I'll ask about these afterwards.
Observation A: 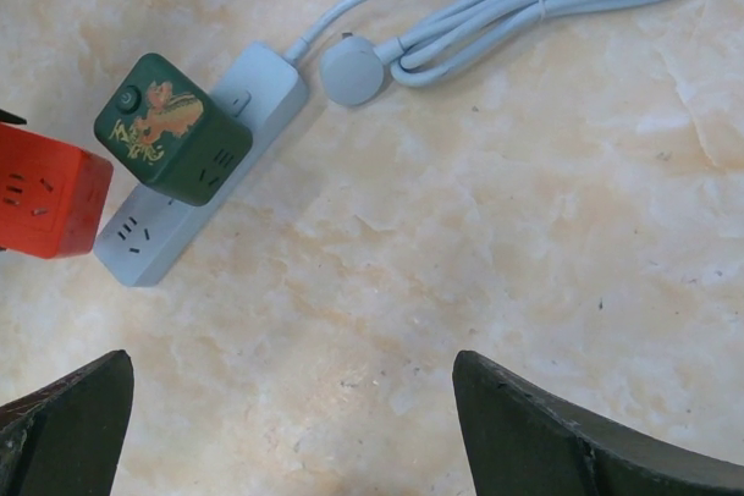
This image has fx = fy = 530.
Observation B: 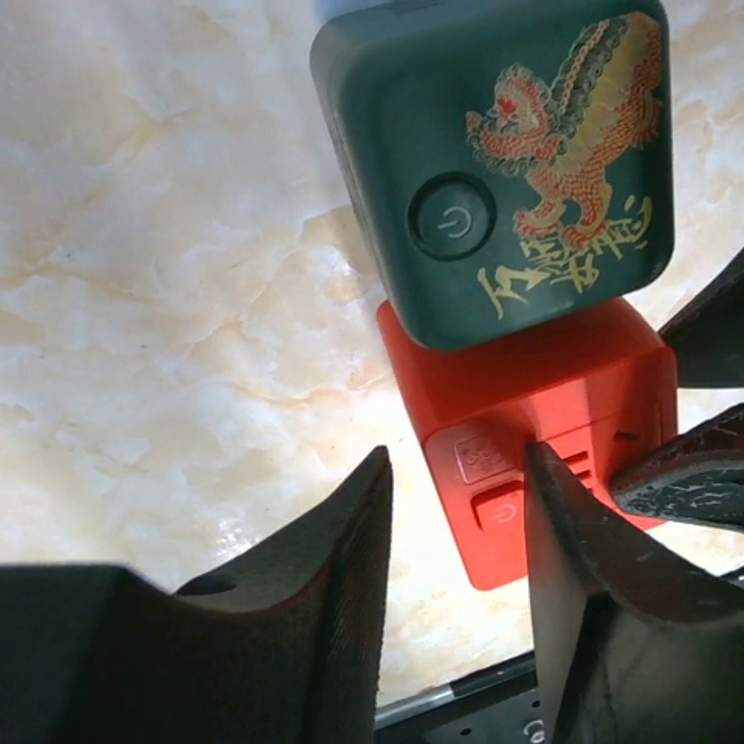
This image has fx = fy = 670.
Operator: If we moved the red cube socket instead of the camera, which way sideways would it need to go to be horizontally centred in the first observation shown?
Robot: Right.
